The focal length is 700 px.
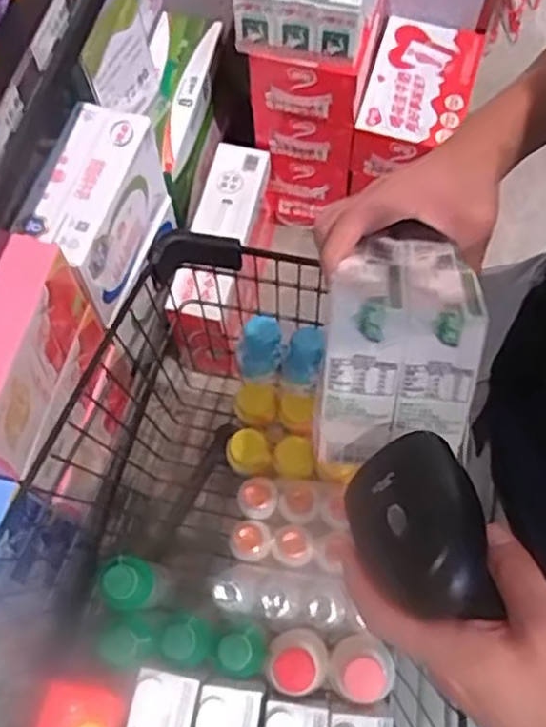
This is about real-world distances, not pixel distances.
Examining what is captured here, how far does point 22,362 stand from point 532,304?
597 millimetres

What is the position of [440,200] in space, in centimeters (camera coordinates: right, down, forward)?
(10.4, -10.0, 43.8)

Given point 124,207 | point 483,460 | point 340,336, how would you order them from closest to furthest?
point 340,336 < point 483,460 < point 124,207

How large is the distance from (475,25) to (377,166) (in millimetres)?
303

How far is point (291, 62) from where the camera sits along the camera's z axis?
119.3 centimetres

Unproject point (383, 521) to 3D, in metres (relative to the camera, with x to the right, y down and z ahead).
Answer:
(0.052, 0.075, 0.326)

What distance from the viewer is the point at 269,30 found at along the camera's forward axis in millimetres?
1155

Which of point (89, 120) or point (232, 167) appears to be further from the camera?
point (232, 167)

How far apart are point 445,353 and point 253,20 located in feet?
3.087

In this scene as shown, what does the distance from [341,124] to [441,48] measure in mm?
265

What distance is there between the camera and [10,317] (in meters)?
0.928

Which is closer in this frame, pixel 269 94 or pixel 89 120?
pixel 89 120

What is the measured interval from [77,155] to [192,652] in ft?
2.388

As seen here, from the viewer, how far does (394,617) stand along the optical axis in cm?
31.9

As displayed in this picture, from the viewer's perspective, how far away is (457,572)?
0.994 ft

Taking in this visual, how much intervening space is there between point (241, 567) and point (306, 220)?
942mm

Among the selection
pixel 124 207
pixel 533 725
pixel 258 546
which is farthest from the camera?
pixel 124 207

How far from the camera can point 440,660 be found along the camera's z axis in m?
0.299

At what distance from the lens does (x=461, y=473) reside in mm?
333

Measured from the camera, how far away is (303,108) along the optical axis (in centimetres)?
126.9

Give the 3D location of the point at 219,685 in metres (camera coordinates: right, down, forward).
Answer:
(-0.052, 0.315, 0.668)

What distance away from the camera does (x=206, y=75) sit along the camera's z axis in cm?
135.9

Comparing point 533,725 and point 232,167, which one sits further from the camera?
point 232,167
